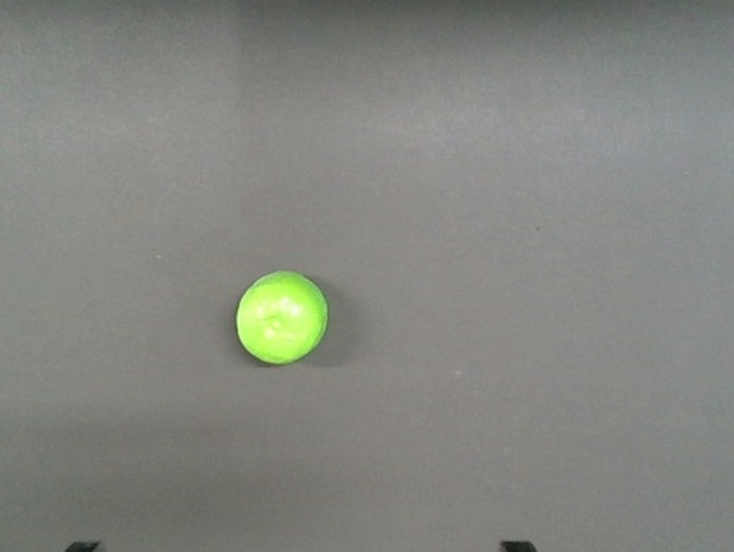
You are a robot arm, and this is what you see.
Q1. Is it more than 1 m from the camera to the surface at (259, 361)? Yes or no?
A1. no

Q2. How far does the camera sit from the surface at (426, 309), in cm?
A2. 61 cm

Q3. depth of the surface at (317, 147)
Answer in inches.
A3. 23 in

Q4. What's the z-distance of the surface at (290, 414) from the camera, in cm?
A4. 61 cm

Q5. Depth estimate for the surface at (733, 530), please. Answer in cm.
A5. 63 cm

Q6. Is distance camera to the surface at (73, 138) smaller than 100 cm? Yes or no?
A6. yes

